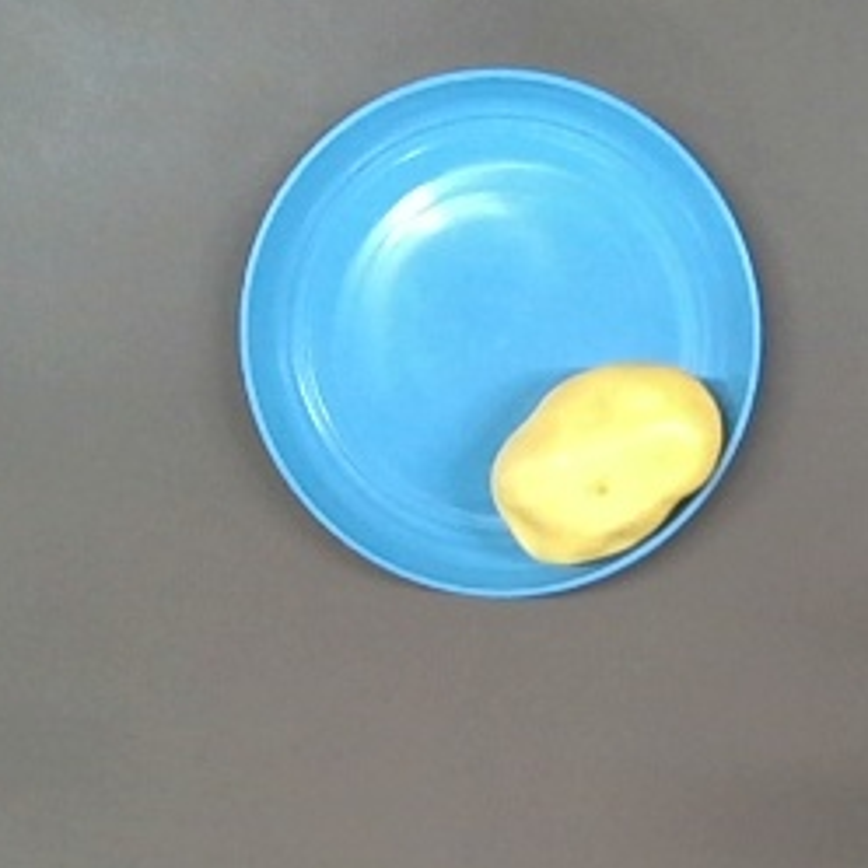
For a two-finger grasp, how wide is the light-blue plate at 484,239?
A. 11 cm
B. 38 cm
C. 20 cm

C

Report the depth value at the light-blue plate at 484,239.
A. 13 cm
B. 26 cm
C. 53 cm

C

